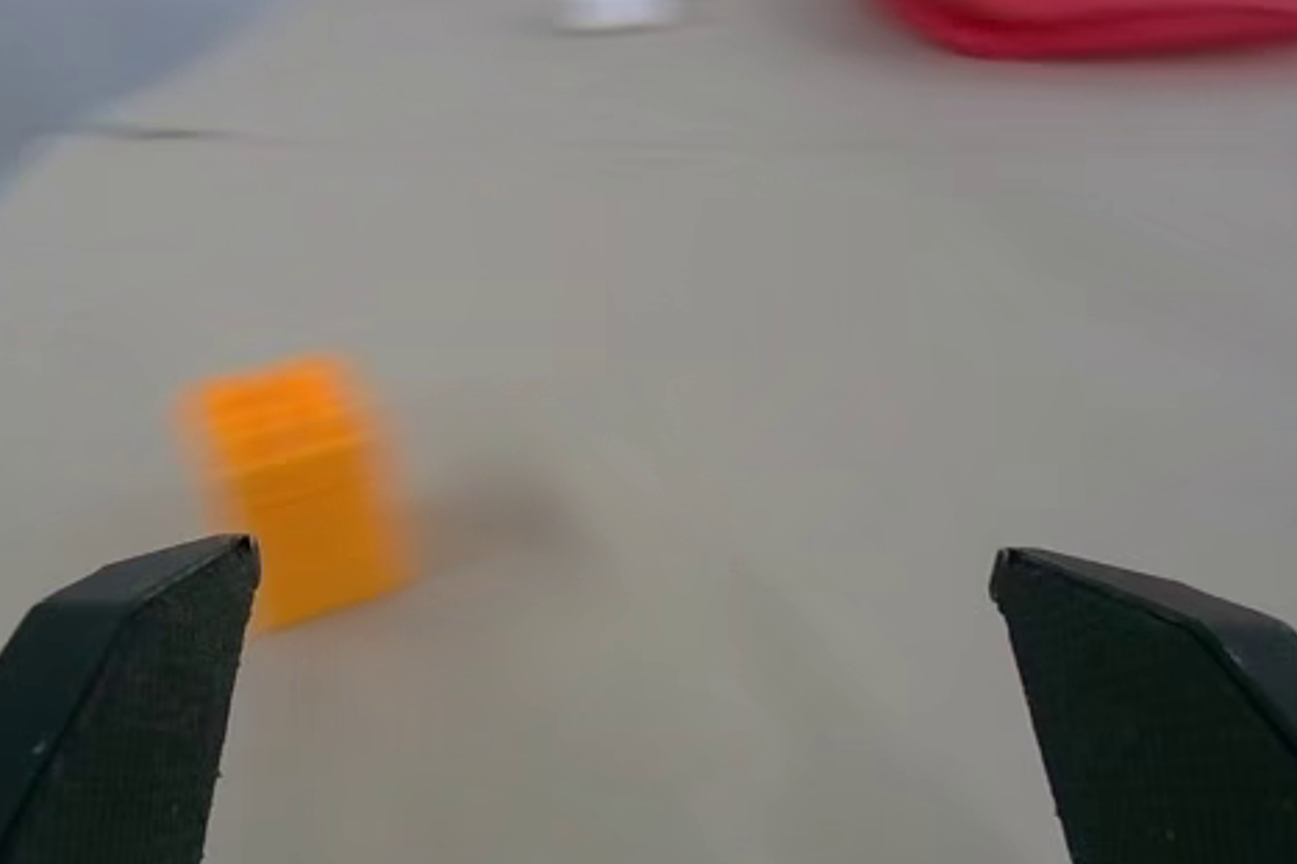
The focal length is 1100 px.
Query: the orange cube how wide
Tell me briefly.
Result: Probably around 29 millimetres.
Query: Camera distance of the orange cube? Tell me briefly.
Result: 188 millimetres, roughly.
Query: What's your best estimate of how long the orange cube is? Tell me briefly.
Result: It's 46 millimetres long.
